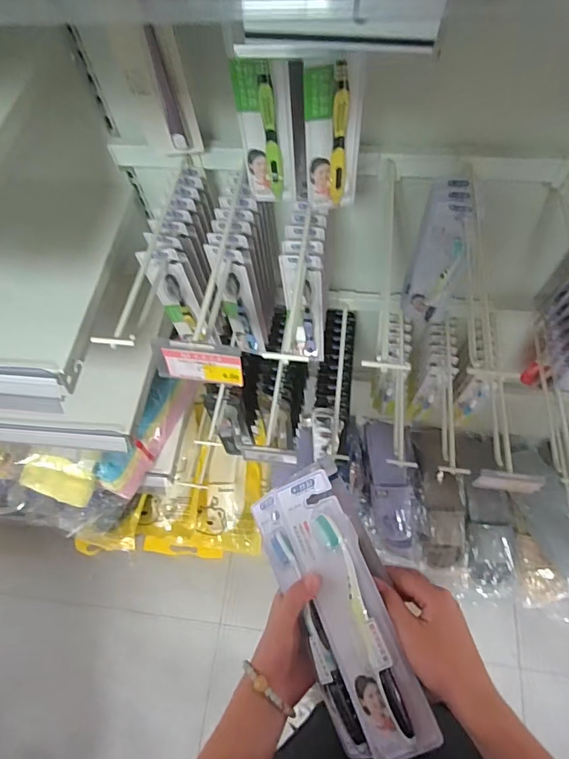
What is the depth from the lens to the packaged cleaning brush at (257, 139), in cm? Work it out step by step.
Opposite edges: (258, 60), (267, 200)
Real size parallel to the image plane ≈ 11.8 cm
Apparent size = √((267 − 258)² + (200 − 60)²) = 140 px
Focal length ≈ 460 px
Distance from the camera = focal length × real size / apparent size = 460 × 11.8 / 140 = 38.8 cm
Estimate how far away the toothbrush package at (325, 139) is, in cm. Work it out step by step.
Opposite edges: (347, 54), (347, 206)
Real size parallel to the image plane ≈ 12.5 cm
Apparent size = 206 − 54 = 152 px
Distance from the camera = focal length × real size / apparent size = 460 × 12.5 / 152 = 37.8 cm
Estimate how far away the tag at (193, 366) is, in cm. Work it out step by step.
Opposite edges: (155, 356), (242, 368)
Real size parallel to the image plane ≈ 7.8 cm
Apparent size = √((242 − 155)² + (368 − 356)²) = 88 px
Distance from the camera = focal length × real size / apparent size = 460 × 7.8 / 88 = 40.8 cm
